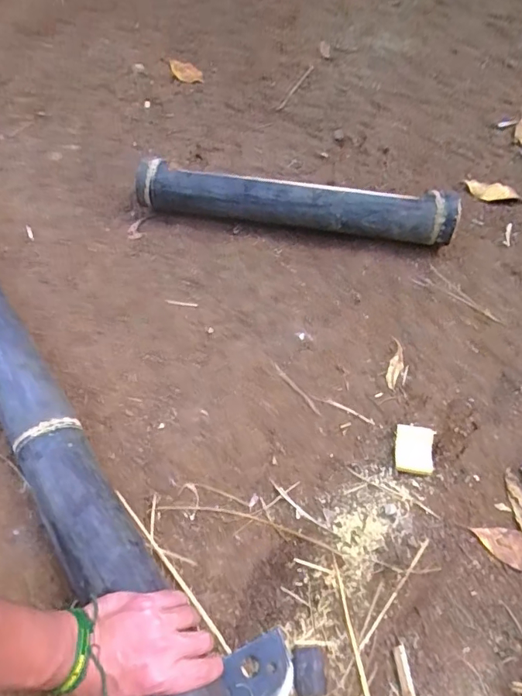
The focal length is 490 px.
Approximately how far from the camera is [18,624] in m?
0.35

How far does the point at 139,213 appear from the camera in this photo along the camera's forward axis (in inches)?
32.85

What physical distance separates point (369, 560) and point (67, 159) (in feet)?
2.82

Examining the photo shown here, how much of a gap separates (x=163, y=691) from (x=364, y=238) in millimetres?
633

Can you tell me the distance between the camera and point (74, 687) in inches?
16.21

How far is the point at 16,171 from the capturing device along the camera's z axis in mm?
906

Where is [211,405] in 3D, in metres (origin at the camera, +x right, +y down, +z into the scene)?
(-0.069, 0.080, 0.673)

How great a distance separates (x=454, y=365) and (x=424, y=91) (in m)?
0.62

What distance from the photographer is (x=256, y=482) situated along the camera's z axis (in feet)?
2.03

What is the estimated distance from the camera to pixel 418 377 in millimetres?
674

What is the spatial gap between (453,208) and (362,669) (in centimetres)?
61.3

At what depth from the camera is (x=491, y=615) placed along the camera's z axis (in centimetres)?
53.4

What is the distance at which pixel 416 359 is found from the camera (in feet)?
2.26

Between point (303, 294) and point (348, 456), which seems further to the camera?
point (303, 294)

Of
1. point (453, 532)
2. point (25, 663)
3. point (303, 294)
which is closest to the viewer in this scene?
point (25, 663)

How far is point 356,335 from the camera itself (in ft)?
2.34

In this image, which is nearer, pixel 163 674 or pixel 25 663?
pixel 25 663

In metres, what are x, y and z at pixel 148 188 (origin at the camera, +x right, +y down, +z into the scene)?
(-0.177, -0.250, 0.766)

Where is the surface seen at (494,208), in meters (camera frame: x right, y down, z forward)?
(0.395, -0.235, 0.823)

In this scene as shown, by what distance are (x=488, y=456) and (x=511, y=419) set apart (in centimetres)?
6.5

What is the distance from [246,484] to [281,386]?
0.14 meters

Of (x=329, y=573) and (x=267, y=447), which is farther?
(x=267, y=447)

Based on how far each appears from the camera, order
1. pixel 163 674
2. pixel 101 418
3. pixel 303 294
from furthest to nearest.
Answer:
pixel 303 294 > pixel 101 418 > pixel 163 674
